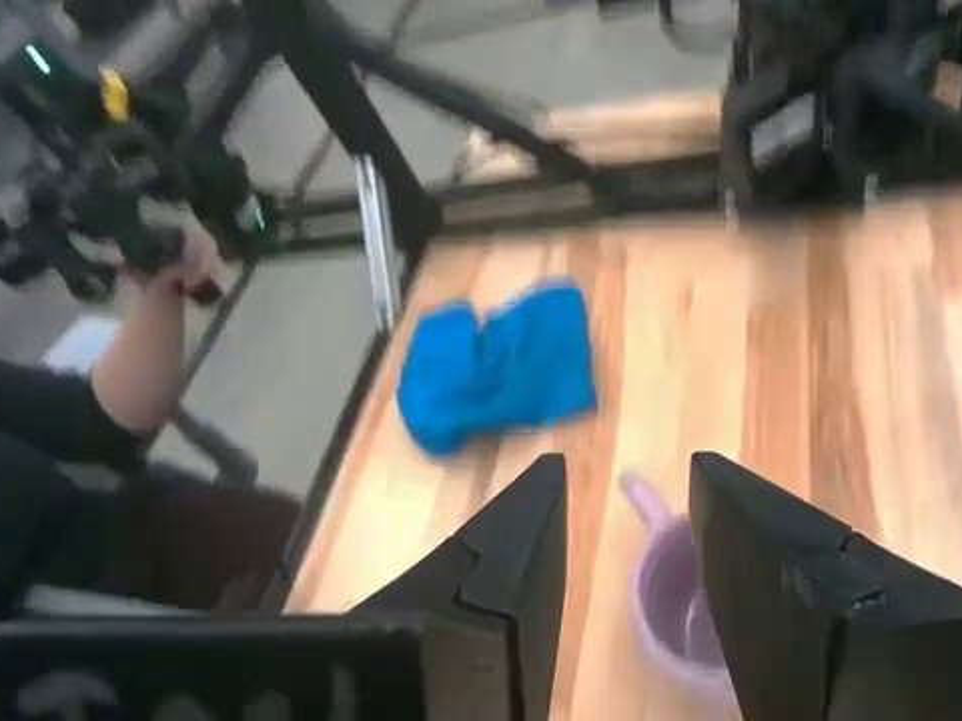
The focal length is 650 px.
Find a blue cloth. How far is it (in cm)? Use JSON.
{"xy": [498, 377], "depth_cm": 50.2}
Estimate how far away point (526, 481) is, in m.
0.092
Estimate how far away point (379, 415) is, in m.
0.556
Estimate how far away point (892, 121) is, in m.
0.301
